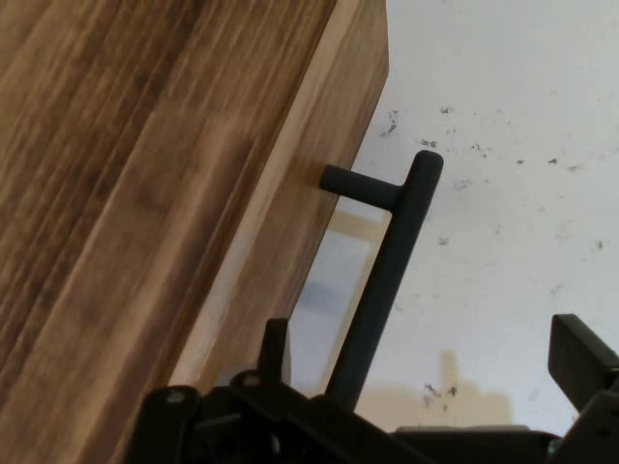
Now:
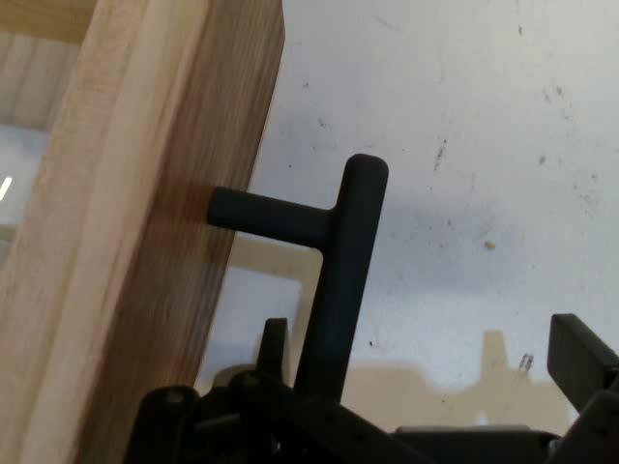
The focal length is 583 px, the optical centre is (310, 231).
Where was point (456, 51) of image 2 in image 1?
out of view
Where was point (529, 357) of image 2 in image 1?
out of view
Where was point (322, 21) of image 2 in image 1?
out of view
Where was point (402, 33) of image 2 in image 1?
out of view
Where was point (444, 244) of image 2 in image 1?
out of view
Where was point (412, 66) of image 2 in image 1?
out of view
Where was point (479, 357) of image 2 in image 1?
out of view
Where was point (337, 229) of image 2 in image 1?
moved
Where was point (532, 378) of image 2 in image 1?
out of view
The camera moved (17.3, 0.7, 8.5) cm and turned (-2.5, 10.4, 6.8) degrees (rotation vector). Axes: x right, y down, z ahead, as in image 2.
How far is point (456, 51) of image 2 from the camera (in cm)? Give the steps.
Same point in image 1: out of view, so can't triangulate
Depth by eye ≈ 27.9 cm
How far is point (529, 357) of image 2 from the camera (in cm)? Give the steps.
Same point in image 1: out of view, so can't triangulate
Depth by eye ≈ 24.1 cm
